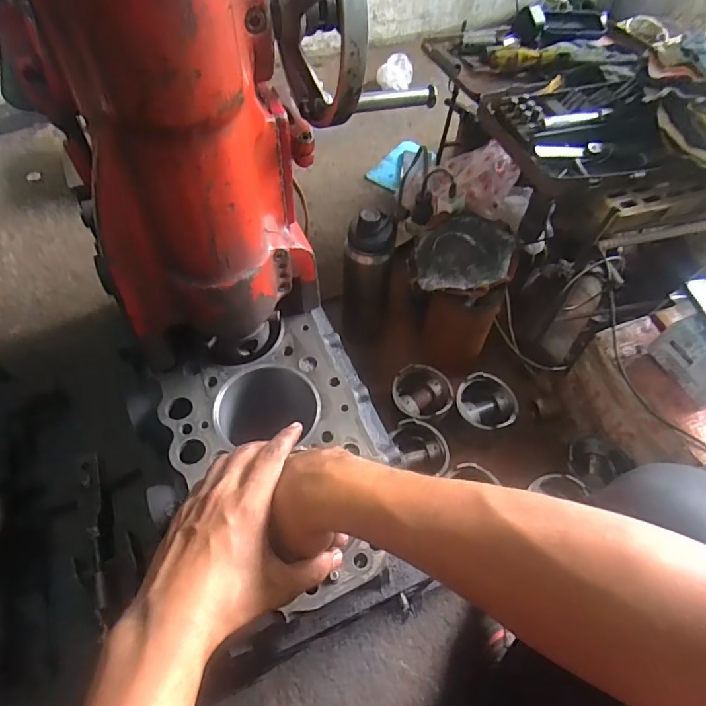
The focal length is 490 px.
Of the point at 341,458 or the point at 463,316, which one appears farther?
the point at 463,316

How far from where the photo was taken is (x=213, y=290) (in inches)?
15.89

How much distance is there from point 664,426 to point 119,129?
701 mm

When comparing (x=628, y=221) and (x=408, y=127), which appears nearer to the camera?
(x=628, y=221)

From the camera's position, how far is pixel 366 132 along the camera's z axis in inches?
48.68

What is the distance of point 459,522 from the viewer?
10.32 inches

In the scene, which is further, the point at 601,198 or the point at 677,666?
the point at 601,198

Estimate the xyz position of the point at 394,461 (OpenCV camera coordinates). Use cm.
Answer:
(3.9, 10.2, 46.4)

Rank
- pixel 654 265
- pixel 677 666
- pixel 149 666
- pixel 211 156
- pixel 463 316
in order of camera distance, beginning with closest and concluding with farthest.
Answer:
pixel 677 666, pixel 149 666, pixel 211 156, pixel 463 316, pixel 654 265

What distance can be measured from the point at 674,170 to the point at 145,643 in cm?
76.2

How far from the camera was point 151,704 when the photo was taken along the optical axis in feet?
0.828

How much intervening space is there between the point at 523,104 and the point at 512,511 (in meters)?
0.572

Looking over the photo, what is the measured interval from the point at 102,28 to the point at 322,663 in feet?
2.234

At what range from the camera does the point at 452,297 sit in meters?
0.719

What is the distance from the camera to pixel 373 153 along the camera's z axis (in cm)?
124.5

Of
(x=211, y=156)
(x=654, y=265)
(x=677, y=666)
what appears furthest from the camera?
(x=654, y=265)

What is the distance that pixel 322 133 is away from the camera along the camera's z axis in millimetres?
1187

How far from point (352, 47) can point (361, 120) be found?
972 millimetres

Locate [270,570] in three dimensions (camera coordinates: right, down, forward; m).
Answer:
(-0.054, 0.144, 0.323)

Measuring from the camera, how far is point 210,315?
43.1 centimetres

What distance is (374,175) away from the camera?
116.0 cm

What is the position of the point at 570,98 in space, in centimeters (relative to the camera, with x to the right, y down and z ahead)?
(29.6, -34.7, 66.6)

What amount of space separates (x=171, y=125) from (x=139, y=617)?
285 millimetres
